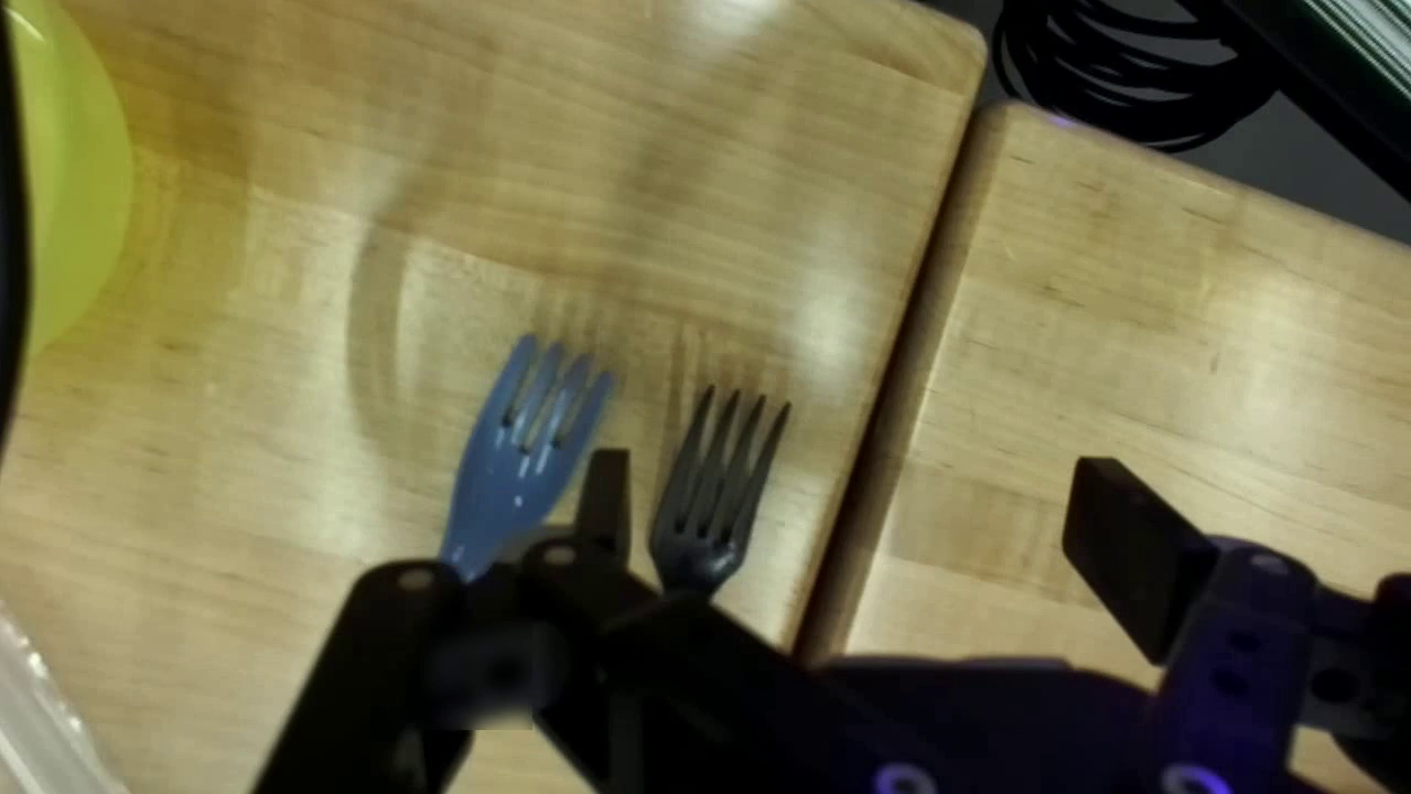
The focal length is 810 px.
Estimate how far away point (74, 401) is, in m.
0.18
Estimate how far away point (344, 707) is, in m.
0.09
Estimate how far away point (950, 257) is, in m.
0.21
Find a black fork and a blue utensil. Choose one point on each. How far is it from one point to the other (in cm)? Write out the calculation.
Black fork: at (712, 492), depth ~ 20.3 cm
Blue utensil: at (531, 433), depth ~ 19.5 cm
Gap across the image ~ 4.6 cm
Depth gap = 20.3 - 19.5 = 0.8 cm
Total distance = sqrt(gap across the image**2 + depth gap**2) = sqrt(4.6**2 + 0.8**2) = 4.7 cm
